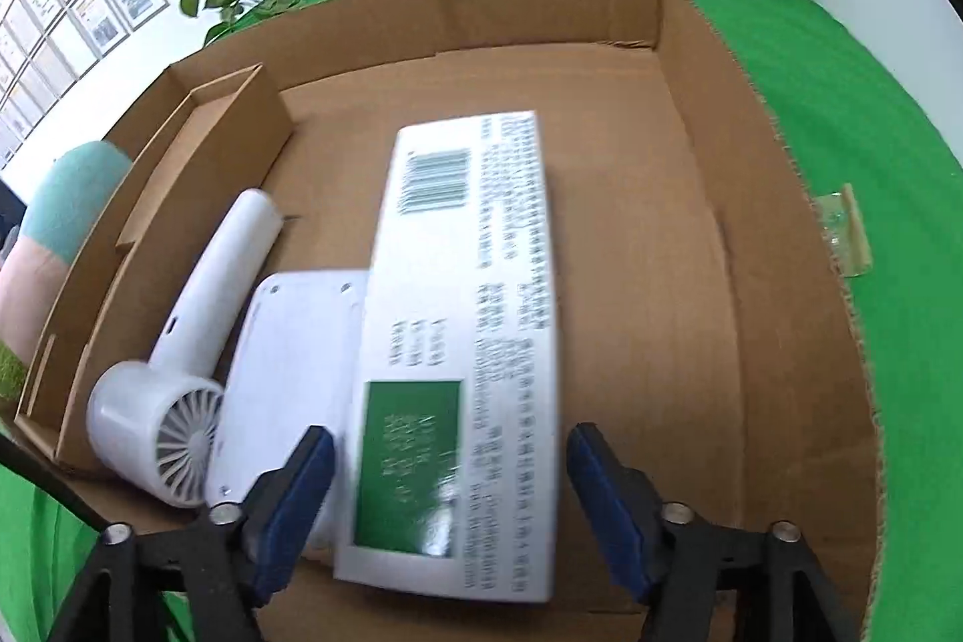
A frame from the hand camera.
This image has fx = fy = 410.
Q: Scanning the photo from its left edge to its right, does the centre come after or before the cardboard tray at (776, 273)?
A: Before.
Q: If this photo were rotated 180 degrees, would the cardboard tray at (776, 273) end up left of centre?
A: Yes.
